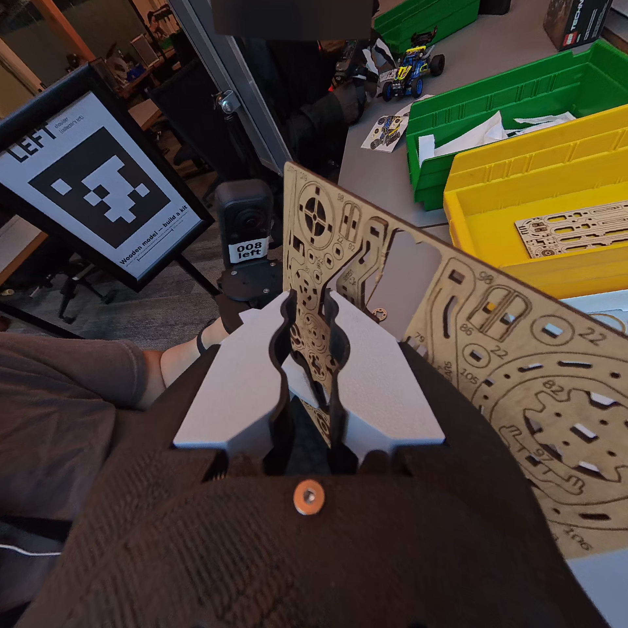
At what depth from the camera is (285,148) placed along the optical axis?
44.0 cm

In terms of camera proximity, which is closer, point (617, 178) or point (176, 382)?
point (176, 382)

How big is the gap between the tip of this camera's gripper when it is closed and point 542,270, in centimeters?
24.4

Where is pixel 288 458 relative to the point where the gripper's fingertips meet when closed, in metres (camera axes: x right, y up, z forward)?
(-0.028, -0.181, 0.153)

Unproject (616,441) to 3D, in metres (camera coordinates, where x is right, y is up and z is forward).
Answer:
(0.079, -0.033, 0.068)

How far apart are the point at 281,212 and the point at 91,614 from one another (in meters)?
0.894

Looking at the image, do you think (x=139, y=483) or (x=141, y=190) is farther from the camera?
(x=141, y=190)

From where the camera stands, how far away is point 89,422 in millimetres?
305

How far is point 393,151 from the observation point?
0.623 m

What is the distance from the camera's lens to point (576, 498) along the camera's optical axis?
3.27 inches

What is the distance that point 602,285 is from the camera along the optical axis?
27.1cm

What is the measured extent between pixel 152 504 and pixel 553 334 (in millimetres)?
102

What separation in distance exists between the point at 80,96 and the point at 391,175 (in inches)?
22.10

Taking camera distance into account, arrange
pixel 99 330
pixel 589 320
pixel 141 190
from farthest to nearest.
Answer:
1. pixel 99 330
2. pixel 141 190
3. pixel 589 320

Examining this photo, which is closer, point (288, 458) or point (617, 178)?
point (288, 458)

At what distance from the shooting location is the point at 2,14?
12.308 ft

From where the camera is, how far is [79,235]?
0.487 metres

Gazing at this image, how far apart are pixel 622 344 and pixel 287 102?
0.866 meters

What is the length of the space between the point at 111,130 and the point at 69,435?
0.486 metres

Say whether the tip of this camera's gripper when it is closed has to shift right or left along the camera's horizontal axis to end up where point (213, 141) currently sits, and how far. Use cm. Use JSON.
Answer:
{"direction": "left", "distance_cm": 34.2}

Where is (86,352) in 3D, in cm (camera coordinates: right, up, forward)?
(-29.6, -5.1, 34.3)

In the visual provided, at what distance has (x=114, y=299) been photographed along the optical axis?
7.108ft

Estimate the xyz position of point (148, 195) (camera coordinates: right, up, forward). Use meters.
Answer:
(-0.334, 0.240, 0.534)

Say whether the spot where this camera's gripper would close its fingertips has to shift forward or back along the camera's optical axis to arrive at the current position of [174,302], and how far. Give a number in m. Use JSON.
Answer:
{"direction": "forward", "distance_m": 1.709}

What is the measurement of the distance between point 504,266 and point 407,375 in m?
0.236

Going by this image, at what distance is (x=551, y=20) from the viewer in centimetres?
64.9

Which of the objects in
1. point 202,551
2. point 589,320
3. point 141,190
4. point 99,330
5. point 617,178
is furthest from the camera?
point 99,330
